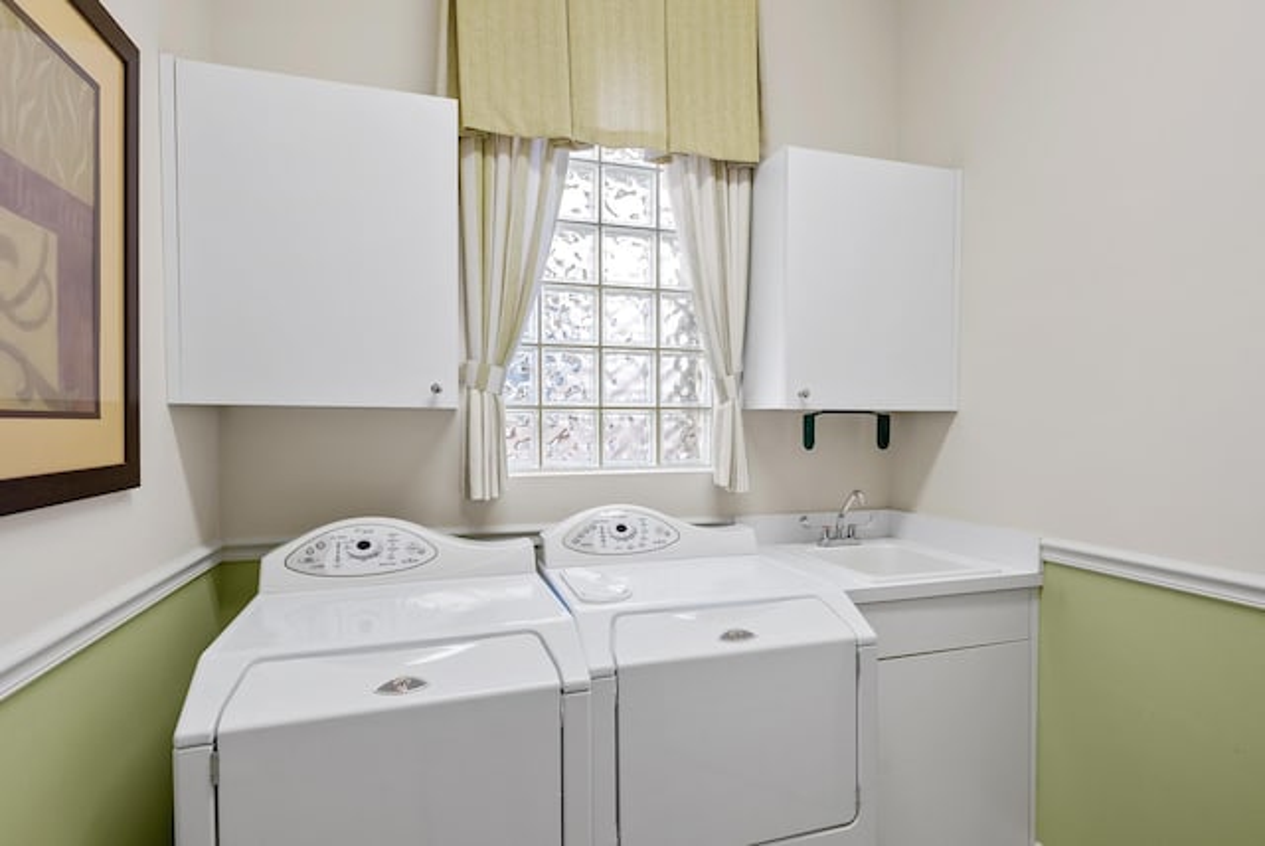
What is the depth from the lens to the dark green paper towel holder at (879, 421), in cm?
245.1
